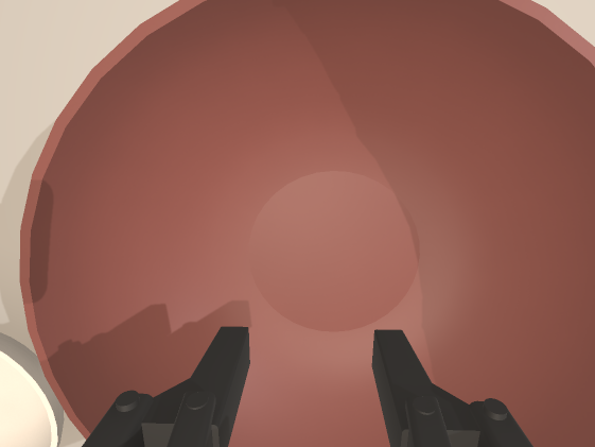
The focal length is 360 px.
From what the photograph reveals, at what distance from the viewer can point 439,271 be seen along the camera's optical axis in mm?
167

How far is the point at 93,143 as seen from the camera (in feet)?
0.372

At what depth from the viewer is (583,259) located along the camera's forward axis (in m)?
0.127

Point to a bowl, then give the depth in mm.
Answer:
[348, 213], 164 mm

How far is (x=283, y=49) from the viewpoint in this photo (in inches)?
4.67

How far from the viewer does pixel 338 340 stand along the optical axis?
18.1 cm

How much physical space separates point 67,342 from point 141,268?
3.6 centimetres

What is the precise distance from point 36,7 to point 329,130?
0.131 meters

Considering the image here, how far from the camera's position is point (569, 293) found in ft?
0.438

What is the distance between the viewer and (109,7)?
0.150 m

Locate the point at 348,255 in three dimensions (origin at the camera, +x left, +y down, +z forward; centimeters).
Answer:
(-2.4, 1.5, 16.9)

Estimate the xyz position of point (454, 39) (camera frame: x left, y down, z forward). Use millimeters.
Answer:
(-47, -55, 106)

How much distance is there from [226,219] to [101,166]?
0.188 feet

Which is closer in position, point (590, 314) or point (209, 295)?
point (590, 314)

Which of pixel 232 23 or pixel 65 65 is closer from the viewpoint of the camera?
pixel 232 23

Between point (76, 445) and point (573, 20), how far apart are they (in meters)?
0.326

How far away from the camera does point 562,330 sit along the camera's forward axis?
13.6 centimetres
